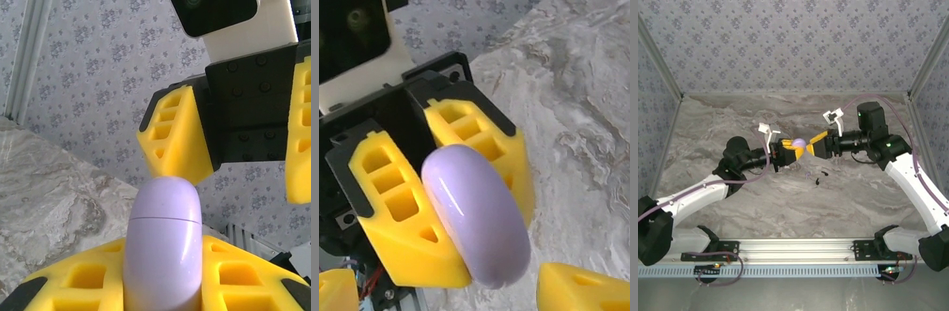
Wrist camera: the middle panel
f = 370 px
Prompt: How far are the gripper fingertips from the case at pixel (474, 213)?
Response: I'd put it at 2.1 cm.

